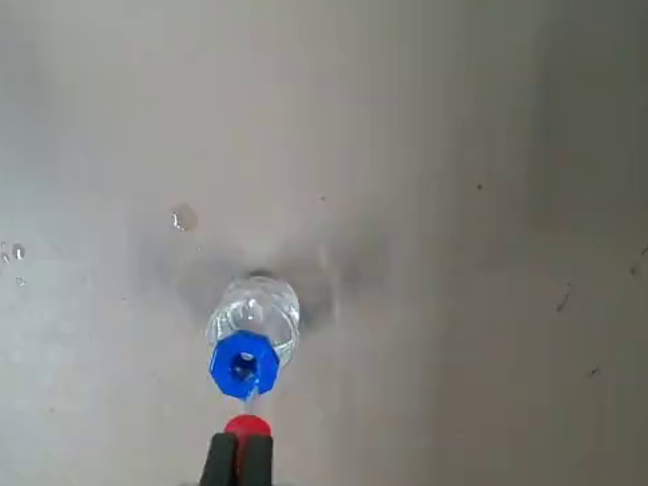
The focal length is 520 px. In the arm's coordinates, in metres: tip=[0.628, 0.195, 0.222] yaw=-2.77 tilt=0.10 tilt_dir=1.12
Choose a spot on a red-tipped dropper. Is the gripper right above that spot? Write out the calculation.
Red-tipped dropper: at (246, 427)
Spot straight below the gripper: (274, 340)
Offset right in the image ≈ 0.000 m
Offset up in the image ≈ 0.009 m (measured parallel to the ground, though from here the point appears below the landing spot)
Image right, in the arm's axes = (cos(yaw), sin(yaw)) = (cos(-2.77), sin(-2.77)) = (-0.932, -0.363)
Image up, in the arm's axes = (-sin(yaw), cos(yaw)) = (0.363, -0.932)
Move = offset right × image right + offset up × image up = 0.000 × (-0.932, -0.363) + 0.009 × (0.363, -0.932) = (0.003, -0.008) m
Target = tip + move = (0.628, 0.195) + (0.003, -0.008) = (0.631, 0.187) m
Distance to move = √(0.003² + (-0.008)²) = 0.009 m
Lined up (within 0.02 m)? 0.009 < 0.02, so yes
